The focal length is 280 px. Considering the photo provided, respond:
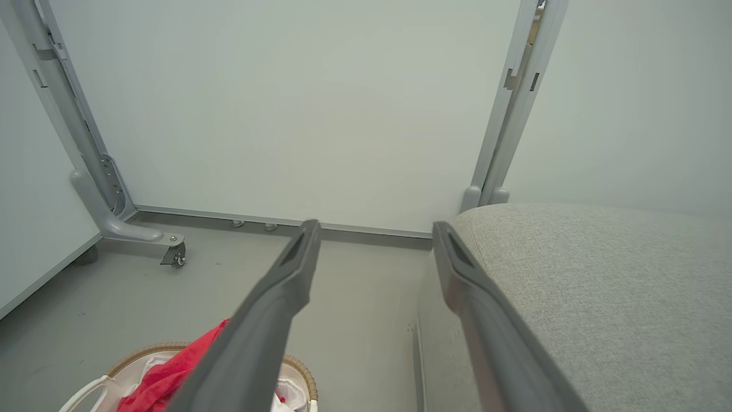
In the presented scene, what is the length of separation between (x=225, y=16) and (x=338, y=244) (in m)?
0.606

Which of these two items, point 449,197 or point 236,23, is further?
point 449,197

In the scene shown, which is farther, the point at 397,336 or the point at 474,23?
the point at 397,336

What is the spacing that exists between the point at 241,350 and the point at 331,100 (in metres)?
0.632

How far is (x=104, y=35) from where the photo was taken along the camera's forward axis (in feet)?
1.879

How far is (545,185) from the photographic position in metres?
0.671

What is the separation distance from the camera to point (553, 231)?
0.342 meters

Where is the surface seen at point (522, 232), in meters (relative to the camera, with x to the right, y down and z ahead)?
(0.198, 0.006, 0.349)

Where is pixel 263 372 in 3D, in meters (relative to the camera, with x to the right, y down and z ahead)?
(-0.024, 0.034, 0.065)

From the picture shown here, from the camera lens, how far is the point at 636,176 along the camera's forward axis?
2.073ft

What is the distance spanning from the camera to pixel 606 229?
340 millimetres

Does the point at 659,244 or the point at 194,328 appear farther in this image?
the point at 194,328

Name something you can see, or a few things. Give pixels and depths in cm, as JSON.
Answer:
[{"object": "basket", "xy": [294, 366], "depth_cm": 40.2}, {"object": "seat", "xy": [600, 297], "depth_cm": 25.3}]

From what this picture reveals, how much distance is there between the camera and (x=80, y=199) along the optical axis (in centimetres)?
65.5

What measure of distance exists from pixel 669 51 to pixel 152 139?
1155 millimetres

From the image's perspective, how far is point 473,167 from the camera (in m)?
0.666

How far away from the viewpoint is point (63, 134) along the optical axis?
595mm

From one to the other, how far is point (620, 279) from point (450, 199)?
469 mm
